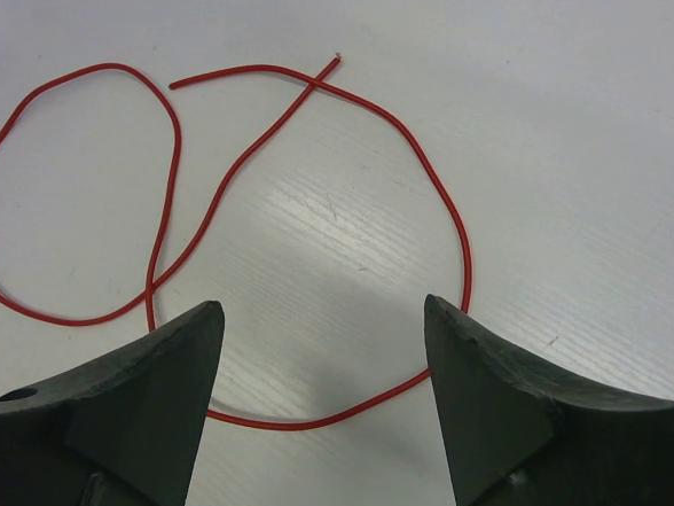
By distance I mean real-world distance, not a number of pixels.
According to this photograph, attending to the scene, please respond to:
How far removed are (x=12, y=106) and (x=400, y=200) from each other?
24.0 cm

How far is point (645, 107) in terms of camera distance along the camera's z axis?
0.662ft

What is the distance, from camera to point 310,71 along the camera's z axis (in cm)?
23.6

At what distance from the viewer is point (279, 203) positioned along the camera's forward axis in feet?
0.748

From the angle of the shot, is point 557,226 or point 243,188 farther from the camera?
point 243,188

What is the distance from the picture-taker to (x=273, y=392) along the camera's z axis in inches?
8.40

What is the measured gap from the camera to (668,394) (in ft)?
0.599

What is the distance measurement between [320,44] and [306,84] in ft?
0.076

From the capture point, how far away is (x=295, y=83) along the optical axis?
0.237 m

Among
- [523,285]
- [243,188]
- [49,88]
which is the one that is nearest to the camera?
[523,285]

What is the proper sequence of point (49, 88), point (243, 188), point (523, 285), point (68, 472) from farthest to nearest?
point (49, 88)
point (243, 188)
point (523, 285)
point (68, 472)

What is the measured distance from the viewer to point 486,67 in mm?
218

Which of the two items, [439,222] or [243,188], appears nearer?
[439,222]

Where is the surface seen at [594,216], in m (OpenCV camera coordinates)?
(0.114, -0.016, 0.199)

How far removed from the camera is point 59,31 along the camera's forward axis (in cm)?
27.2

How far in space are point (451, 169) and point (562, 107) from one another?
58mm

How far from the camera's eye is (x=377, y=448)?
201mm

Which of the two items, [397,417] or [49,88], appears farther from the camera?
[49,88]

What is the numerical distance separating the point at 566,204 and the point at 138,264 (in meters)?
0.212

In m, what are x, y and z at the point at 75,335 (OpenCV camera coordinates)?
(-0.139, 0.044, 0.238)

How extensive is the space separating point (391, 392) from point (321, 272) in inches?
2.51

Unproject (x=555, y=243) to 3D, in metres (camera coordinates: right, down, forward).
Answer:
(0.097, -0.004, 0.200)

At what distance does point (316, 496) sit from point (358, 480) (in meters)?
0.020
